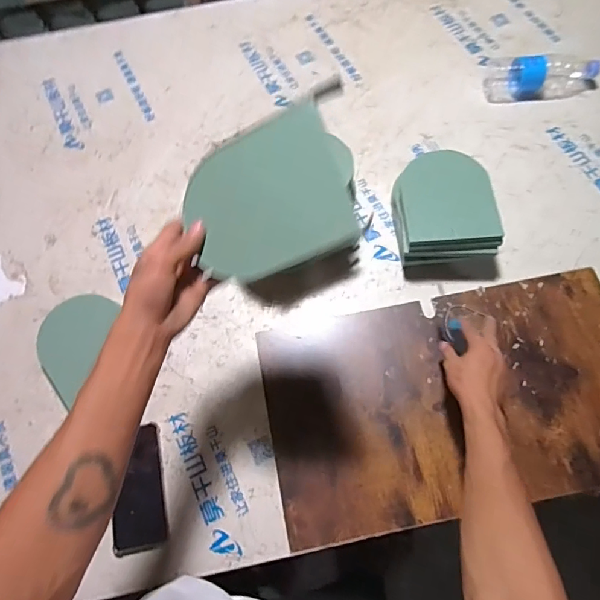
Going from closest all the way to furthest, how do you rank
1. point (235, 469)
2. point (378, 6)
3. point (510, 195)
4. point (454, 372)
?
point (454, 372) → point (235, 469) → point (510, 195) → point (378, 6)

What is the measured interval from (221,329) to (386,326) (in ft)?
0.89

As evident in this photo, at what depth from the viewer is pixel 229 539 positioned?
0.62 meters

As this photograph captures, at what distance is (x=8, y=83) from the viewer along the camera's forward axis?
959mm

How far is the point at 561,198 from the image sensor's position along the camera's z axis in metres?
0.81

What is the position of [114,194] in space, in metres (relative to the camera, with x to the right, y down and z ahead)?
(-0.356, -0.203, 0.862)

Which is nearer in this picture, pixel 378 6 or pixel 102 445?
pixel 102 445

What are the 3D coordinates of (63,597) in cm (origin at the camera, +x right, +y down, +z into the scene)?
(-19.6, 24.6, 37.1)

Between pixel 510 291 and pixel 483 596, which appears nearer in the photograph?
pixel 483 596

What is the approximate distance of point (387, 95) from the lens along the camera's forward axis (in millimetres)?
923

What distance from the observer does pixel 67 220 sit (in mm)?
839

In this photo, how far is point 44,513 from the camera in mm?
363

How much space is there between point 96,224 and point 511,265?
0.75 meters

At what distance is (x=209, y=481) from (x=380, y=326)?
353 mm

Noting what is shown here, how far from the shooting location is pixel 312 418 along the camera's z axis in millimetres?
679

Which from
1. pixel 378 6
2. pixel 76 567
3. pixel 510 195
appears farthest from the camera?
pixel 378 6

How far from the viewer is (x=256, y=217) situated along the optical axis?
0.50 metres

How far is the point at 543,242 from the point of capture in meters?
0.77

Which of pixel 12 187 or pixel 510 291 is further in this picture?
pixel 12 187

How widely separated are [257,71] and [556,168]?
24.80 inches

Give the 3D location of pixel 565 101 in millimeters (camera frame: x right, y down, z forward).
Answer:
(528, -393, 890)

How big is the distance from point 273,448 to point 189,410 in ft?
0.48

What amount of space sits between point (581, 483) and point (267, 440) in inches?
17.64
